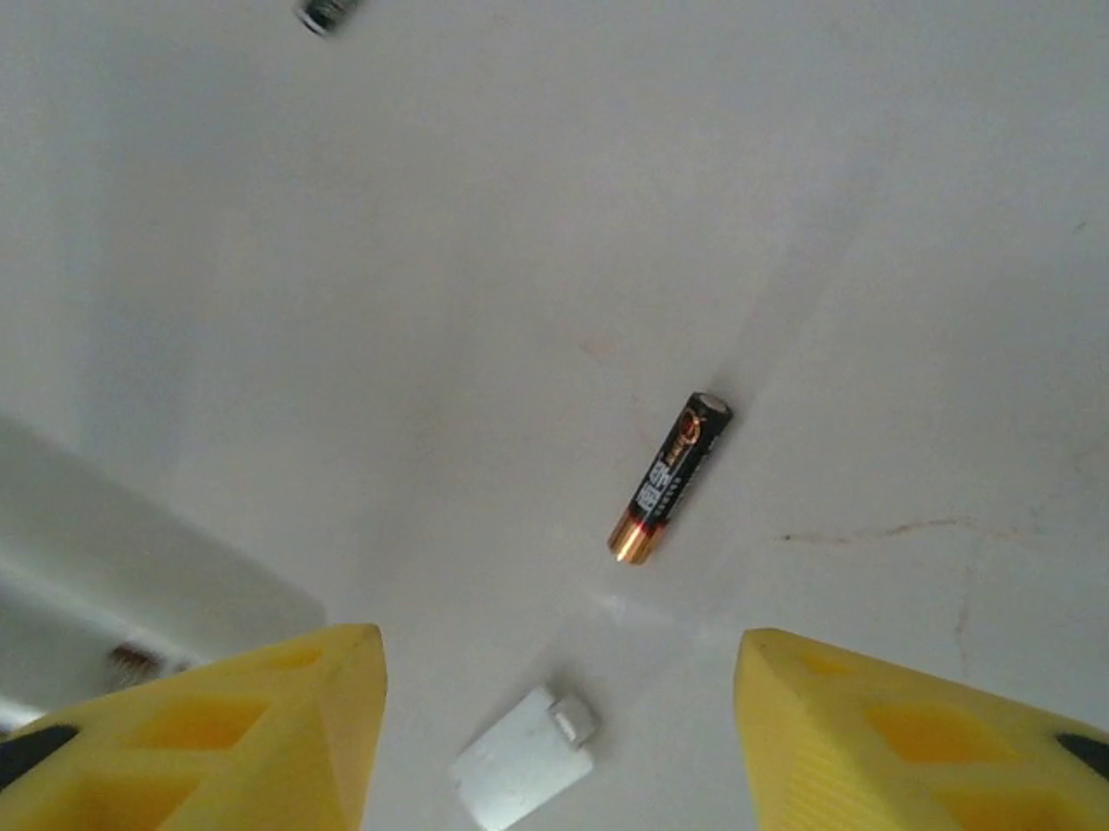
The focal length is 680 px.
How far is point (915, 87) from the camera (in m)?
0.12
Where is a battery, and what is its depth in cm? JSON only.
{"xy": [702, 419], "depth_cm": 14.4}
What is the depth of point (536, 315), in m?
0.17
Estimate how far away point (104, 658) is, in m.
0.12
